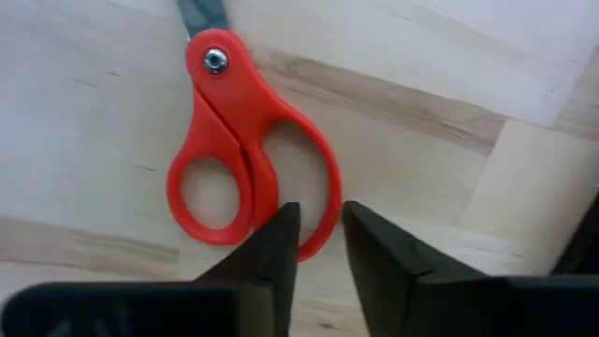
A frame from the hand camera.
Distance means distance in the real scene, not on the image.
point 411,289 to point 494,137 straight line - 6.1 cm
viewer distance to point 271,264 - 6.4 cm
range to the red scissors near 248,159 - 9.1 cm
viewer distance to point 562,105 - 9.4 cm
